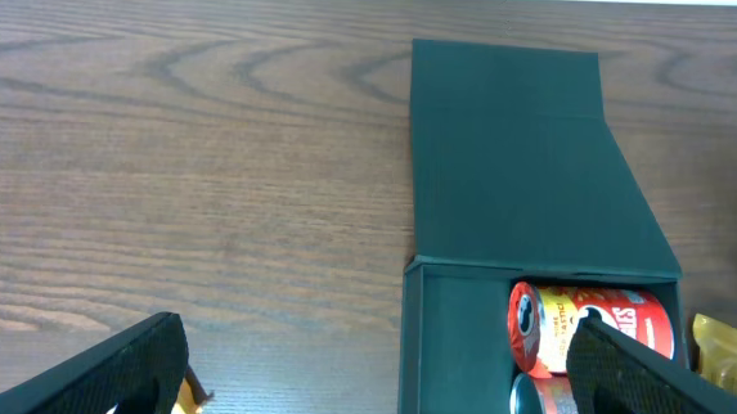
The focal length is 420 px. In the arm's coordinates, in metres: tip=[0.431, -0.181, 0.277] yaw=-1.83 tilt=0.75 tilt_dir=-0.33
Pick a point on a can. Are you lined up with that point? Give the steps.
Can: pixel (547, 309)
Going straight down, the gripper lands at: (351, 319)
Offset right in the image ≈ 0.144 m
Offset up in the image ≈ 0.009 m
Image right, in the arm's axes = (cos(yaw), sin(yaw)) = (cos(-1.83), sin(-1.83)) = (-0.256, -0.967)
Image up, in the arm's axes = (-sin(yaw), cos(yaw)) = (0.967, -0.256)
Move = offset right × image right + offset up × image up = 0.144 × (-0.256, -0.967) + 0.009 × (0.967, -0.256) = (-0.028, -0.142) m
Goal = tip + move = (0.431, -0.181) + (-0.028, -0.142) = (0.403, -0.323) m
Length of the move = √((-0.028)² + (-0.142)²) = 0.145 m
Lined up (within 0.02 m)? 0.145 ≥ 0.02, so no
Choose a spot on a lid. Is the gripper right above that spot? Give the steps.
Lid: pixel (530, 202)
Going straight down, the gripper lands at: (351, 319)
Offset right in the image ≈ 0.144 m
Offset up in the image ≈ 0.094 m
Image right, in the arm's axes = (cos(yaw), sin(yaw)) = (cos(-1.83), sin(-1.83)) = (-0.256, -0.967)
Image up, in the arm's axes = (-sin(yaw), cos(yaw)) = (0.967, -0.256)
Move = offset right × image right + offset up × image up = 0.144 × (-0.256, -0.967) + 0.094 × (0.967, -0.256) = (0.054, -0.163) m
Goal = tip + move = (0.431, -0.181) + (0.054, -0.163) = (0.485, -0.344) m
Length of the move = √(0.054² + (-0.163)²) = 0.172 m
Lined up (within 0.02 m)? 0.172 ≥ 0.02, so no
